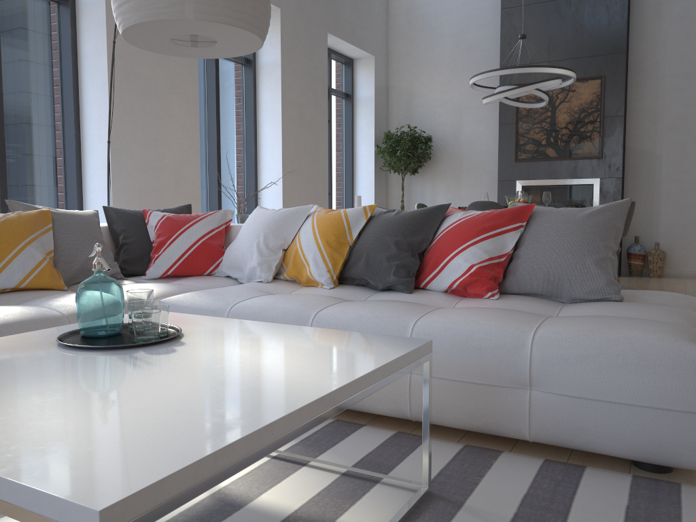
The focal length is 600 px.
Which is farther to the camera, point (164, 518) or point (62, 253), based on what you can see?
point (62, 253)

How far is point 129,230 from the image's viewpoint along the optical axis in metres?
3.53

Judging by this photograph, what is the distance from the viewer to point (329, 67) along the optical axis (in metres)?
8.13

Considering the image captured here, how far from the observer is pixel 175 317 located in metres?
2.02

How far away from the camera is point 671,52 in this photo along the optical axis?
7170 mm

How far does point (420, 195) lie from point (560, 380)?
7.12 metres

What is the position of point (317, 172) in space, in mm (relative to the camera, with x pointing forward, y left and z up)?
(7326, 368, 1078)

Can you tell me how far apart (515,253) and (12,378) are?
199 cm

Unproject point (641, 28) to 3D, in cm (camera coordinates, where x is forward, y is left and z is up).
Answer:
(730, -356, 282)

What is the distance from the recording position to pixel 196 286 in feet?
10.0

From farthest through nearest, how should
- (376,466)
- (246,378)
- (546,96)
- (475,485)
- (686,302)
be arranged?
(546,96) > (686,302) > (376,466) > (475,485) > (246,378)

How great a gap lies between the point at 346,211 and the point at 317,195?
4334 mm

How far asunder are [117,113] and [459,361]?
3775 mm

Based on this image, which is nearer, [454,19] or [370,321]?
[370,321]

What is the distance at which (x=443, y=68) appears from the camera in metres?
8.54

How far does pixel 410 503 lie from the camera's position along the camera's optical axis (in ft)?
5.20

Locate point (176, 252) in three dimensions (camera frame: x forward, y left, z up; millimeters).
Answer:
(3368, 959, 47)

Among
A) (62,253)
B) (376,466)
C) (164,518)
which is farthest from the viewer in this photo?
(62,253)

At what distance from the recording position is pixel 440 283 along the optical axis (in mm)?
2680

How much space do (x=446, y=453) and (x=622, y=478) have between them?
1.72 feet

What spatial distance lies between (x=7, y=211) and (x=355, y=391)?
3966 mm

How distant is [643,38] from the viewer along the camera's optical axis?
288 inches

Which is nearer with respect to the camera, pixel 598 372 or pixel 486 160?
pixel 598 372
